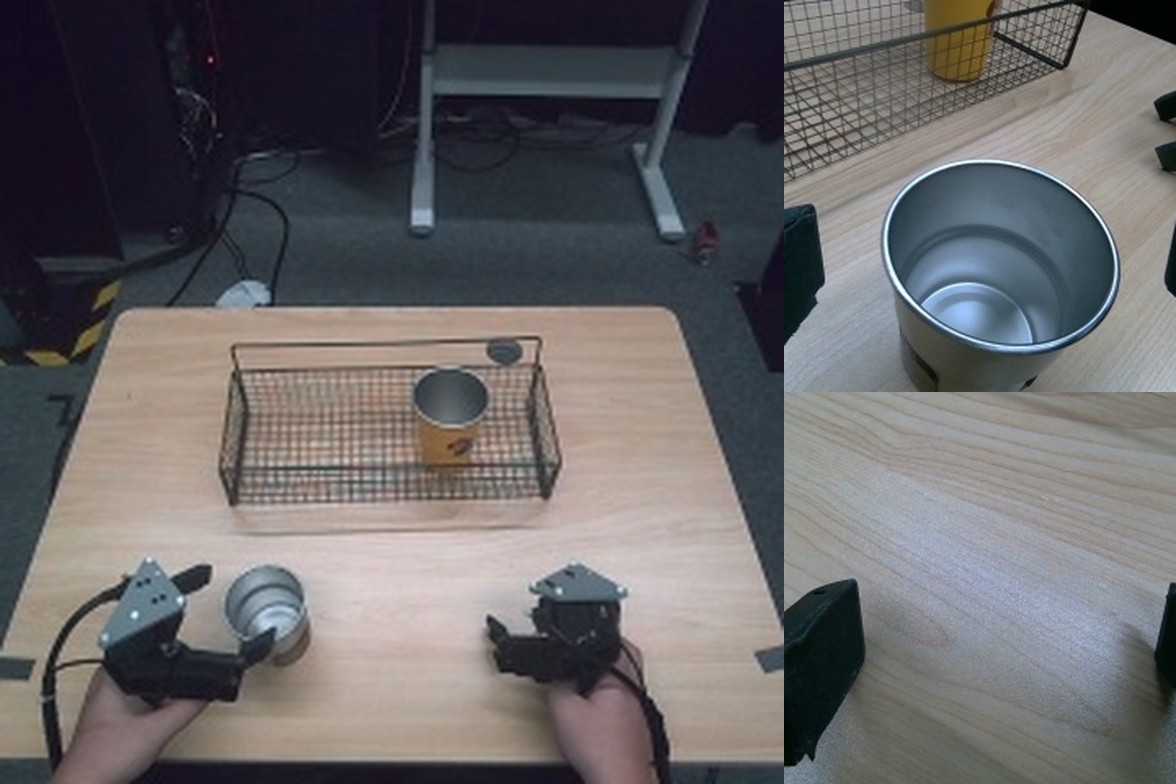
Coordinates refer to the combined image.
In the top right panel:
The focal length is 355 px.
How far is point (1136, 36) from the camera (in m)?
0.52
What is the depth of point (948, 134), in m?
0.29
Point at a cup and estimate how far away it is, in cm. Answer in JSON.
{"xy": [1000, 270], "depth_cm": 17.9}
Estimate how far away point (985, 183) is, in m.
0.15
